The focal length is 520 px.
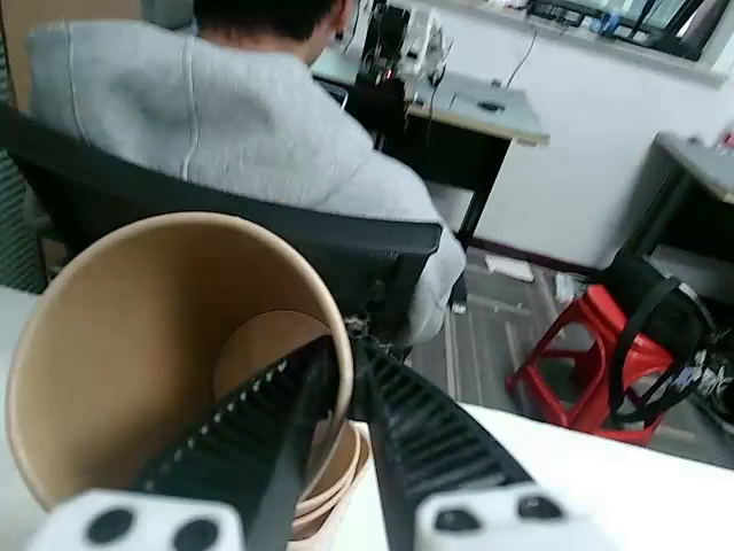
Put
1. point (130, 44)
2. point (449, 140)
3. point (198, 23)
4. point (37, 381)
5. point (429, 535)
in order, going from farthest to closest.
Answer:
1. point (449, 140)
2. point (198, 23)
3. point (130, 44)
4. point (37, 381)
5. point (429, 535)

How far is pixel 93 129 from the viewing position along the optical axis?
0.451m

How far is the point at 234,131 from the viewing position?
0.473m

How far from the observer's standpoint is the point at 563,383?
1.462 metres

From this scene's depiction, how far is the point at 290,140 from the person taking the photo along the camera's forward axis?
18.96 inches

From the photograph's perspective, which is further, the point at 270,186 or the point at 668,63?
the point at 668,63

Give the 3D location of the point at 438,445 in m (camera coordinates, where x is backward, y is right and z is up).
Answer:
(-0.094, 0.011, -0.031)

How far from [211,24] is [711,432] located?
173.1cm

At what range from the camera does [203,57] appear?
454 mm

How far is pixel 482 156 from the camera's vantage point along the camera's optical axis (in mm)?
1519

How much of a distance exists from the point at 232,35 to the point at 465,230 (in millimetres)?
1305

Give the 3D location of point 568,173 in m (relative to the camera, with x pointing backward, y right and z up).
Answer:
(-1.810, 0.663, 0.356)

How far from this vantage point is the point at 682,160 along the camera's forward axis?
1634 mm

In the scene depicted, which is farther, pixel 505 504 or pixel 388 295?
pixel 388 295

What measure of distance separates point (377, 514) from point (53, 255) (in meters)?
1.039

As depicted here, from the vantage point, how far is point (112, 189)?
412 mm

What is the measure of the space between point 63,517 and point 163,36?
475mm
